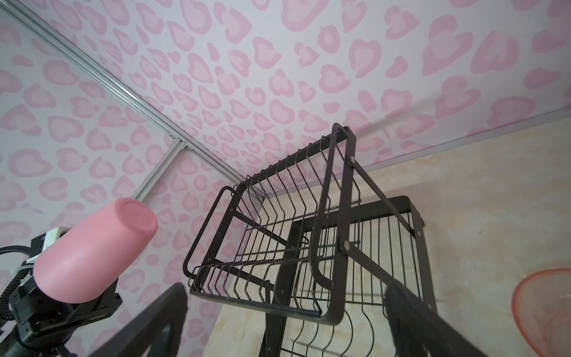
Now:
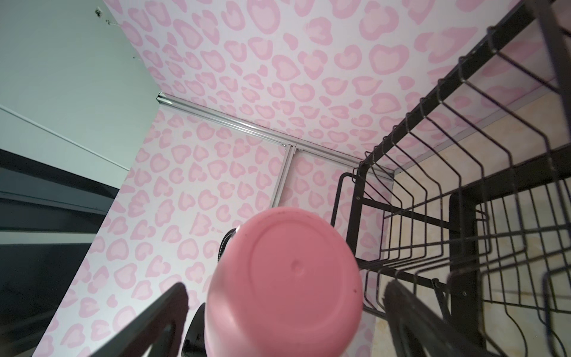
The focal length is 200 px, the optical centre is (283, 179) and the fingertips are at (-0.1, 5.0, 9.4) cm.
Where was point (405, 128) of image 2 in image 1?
[275, 170]
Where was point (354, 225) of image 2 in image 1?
[220, 234]
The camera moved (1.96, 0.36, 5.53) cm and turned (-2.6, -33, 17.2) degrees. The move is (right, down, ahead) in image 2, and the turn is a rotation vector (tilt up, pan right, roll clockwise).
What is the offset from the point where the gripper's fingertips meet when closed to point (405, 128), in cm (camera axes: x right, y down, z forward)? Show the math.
Match in image 1: (275, 170)
Lens distortion: small, but non-square pixels can throw off triangulation
Depth ≈ 25.8 cm
Right of the camera ≈ 15.7 cm
Down from the camera ≈ -6.2 cm
From the fingertips = (right, down, depth) − fingertips = (15.7, -6.2, 25.8) − (-0.1, 5.0, 9.4) = (15.8, -11.2, 16.4) cm
Between the fingers? no
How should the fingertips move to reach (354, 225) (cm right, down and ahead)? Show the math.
Match in image 1: (220, 234)
Lens distortion: small
Without the rotation = (220, 234) rotated by (2.6, 33, -17.2) degrees = (355, 223)
Disparity in y = 223 − 225 = -2 px, too small to triangulate
Depth ≈ 32.0 cm
Right of the camera ≈ 11.3 cm
Down from the camera ≈ 6.9 cm
From the fingertips = (right, down, depth) − fingertips = (11.3, 6.9, 32.0) − (-0.1, 5.0, 9.4) = (11.4, 1.9, 22.6) cm
Between the fingers? no
